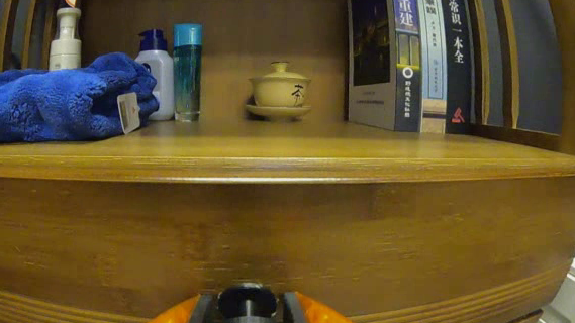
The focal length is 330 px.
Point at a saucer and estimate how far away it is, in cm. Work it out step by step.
Pixel: (276, 112)
Edges: (247, 111), (305, 113)
Size in pixels = sqrt((305 - 247)^2 + (113 - 111)^2) = 58 px
True size ≈ 7.7 cm
Depth = focal length * true size / size in pixels = 330 * 7.7 / 58 = 43.8 cm
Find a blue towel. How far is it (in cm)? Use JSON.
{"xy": [29, 104], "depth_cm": 18.6}
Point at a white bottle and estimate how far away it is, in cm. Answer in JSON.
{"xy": [155, 57], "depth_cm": 40.8}
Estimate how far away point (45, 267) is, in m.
0.152
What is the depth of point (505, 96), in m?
0.259
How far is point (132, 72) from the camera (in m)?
0.293
